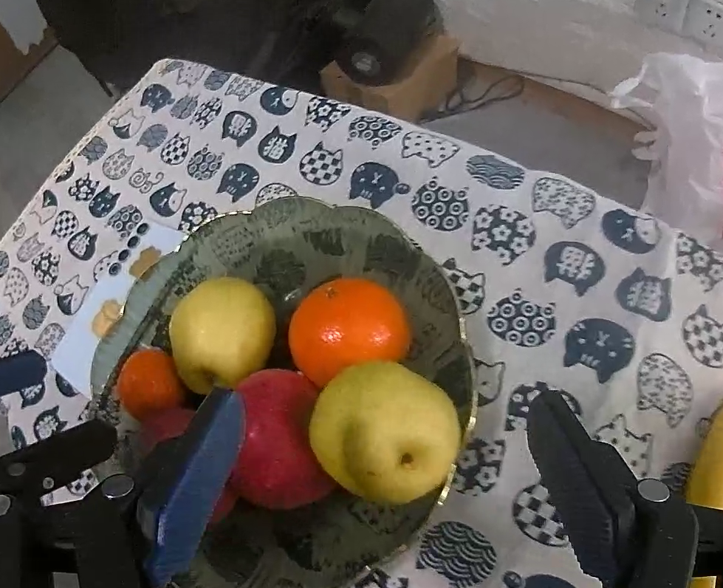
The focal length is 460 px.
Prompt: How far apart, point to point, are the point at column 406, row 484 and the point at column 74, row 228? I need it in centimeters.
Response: Looks like 41.7 cm.

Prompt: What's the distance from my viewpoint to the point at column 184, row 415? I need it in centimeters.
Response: The point at column 184, row 415 sits about 23.5 cm away.

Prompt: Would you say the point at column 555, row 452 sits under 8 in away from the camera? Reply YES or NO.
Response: YES.

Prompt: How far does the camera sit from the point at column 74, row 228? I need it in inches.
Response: It's 15.8 in away.

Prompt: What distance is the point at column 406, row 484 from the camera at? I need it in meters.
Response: The depth is 0.165 m.

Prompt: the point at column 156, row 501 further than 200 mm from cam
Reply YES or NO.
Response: NO.

